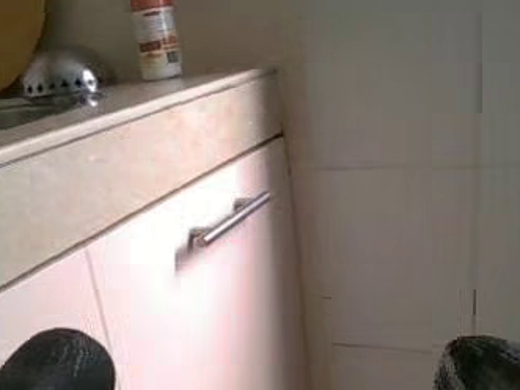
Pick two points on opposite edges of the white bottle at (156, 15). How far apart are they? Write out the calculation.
Physical size ~ 4.8 cm
Edge pixels: (132, 20), (173, 13)
Apparent size = sqrt((173 - 132)**2 + (20 - 13)**2) = 42 px
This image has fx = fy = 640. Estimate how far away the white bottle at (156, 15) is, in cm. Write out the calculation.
Depth = focal length * physical size / apparent size = 640 * 4.8 / 42 = 73.1 cm
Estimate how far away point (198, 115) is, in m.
0.577
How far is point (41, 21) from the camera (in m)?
0.821
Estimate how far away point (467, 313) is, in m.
0.769
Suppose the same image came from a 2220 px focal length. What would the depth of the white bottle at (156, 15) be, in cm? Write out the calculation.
Depth = focal length * physical size / apparent size = 2220 * 4.8 / 42 = 253.7 cm
